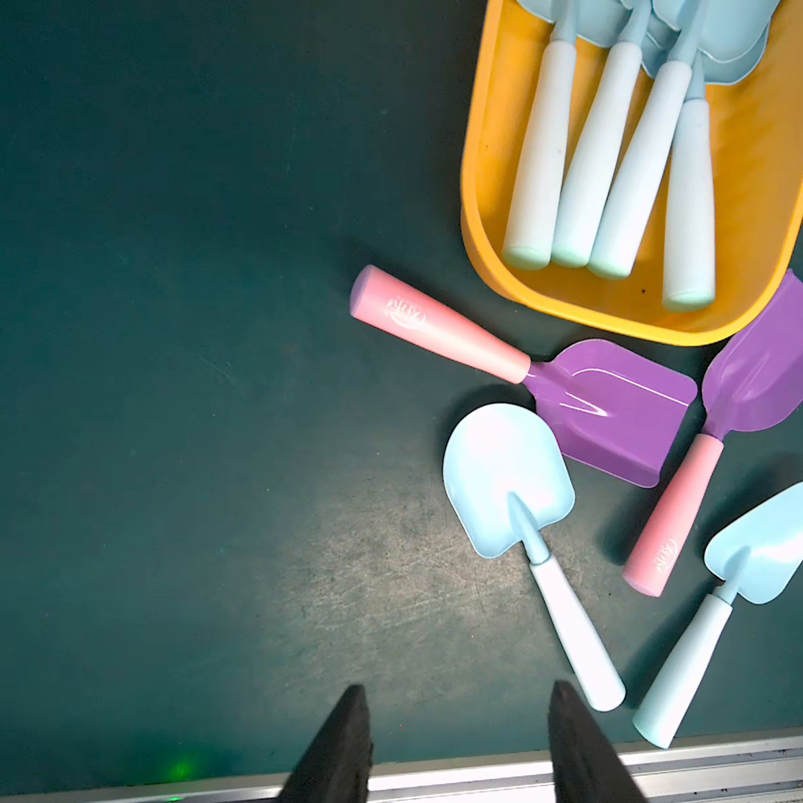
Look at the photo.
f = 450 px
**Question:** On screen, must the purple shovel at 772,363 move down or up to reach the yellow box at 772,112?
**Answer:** up

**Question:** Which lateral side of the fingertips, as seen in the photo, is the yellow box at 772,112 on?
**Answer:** right

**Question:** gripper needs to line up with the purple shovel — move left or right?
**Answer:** right

